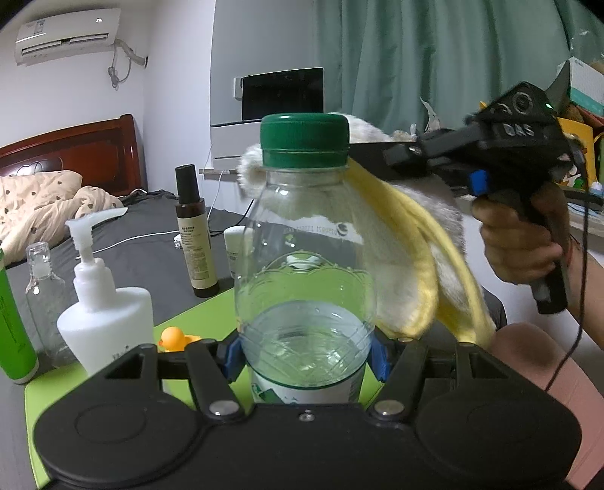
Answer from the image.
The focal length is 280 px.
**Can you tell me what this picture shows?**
A black gripper is around a clear bottle with a green cap, with other bottles nearby and a hand holding a black handheld device on the right.

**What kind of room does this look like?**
It looks like a bedroom, with a bed and an air conditioner in the background.

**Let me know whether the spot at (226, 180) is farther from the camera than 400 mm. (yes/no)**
yes

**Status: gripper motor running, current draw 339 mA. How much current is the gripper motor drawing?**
It's drawing 339 mA.

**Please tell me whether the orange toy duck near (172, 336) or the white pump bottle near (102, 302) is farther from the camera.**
the orange toy duck

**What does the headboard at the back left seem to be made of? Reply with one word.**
Wood

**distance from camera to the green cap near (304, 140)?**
97 mm

